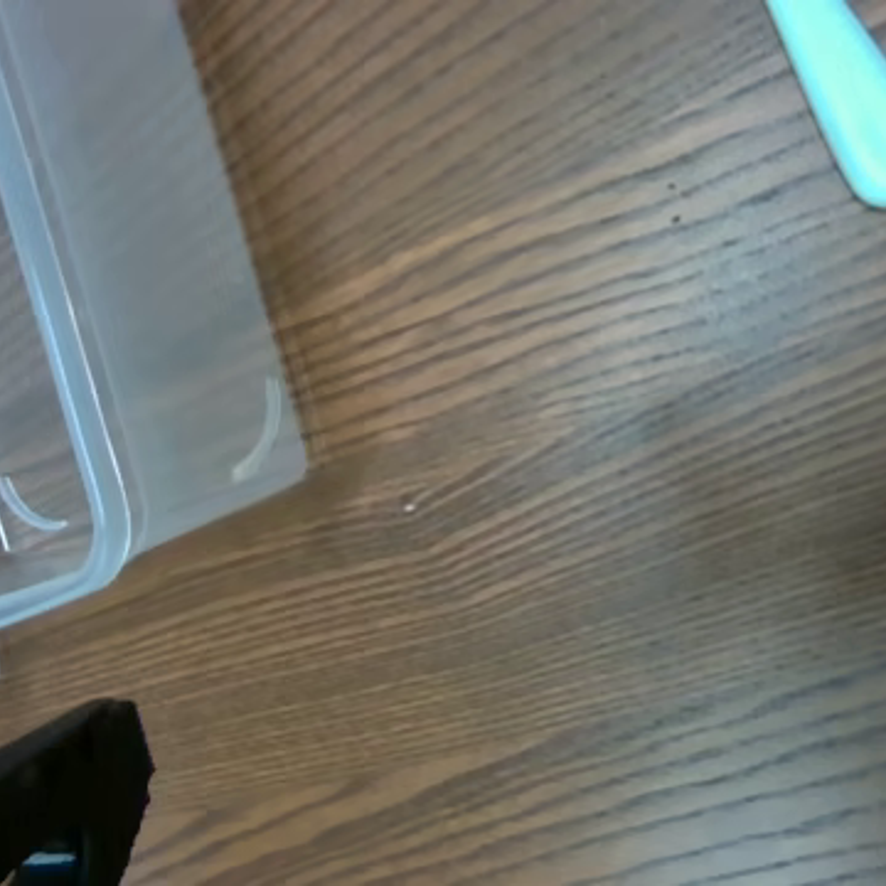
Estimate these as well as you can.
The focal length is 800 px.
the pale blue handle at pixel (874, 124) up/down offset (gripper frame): Up 0.061 m.
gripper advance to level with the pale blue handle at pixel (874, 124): 0.144 m.
